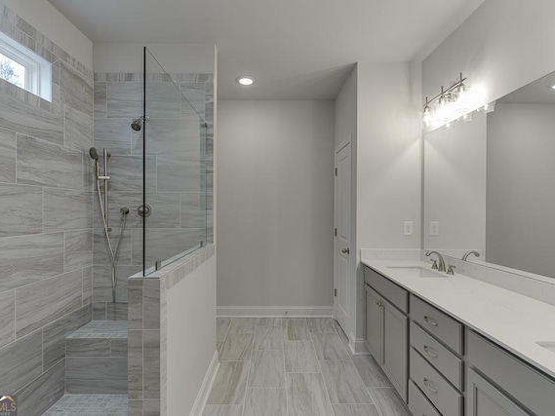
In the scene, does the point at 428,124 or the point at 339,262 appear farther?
the point at 339,262

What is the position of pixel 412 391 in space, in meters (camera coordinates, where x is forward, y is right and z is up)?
(1.97, 0.79, -1.09)

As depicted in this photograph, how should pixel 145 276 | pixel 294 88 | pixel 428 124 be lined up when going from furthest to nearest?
1. pixel 294 88
2. pixel 428 124
3. pixel 145 276

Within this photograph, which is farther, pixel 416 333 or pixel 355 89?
pixel 355 89

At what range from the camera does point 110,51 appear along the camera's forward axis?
270 centimetres

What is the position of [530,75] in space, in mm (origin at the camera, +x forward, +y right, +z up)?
(1832, 1371, 721)

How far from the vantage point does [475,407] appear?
1362mm

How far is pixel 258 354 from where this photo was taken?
2.98 m

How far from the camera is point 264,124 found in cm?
400

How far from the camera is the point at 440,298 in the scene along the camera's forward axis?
68.4 inches

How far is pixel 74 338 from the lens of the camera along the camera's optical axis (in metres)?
2.26

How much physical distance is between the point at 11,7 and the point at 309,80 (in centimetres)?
243

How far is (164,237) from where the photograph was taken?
1.72 meters

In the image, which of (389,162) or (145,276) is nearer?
(145,276)

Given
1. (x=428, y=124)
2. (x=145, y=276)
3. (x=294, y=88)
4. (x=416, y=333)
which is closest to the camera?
(x=145, y=276)

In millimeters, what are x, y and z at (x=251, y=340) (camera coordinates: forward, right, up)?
(3288, -266, -1330)

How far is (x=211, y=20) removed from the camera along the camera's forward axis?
2347 mm

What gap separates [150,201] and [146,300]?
52 centimetres

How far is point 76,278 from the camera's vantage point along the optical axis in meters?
2.45

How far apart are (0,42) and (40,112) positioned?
415 mm

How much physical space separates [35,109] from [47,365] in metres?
1.64

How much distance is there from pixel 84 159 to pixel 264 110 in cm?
216

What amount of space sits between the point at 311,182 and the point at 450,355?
2693 mm
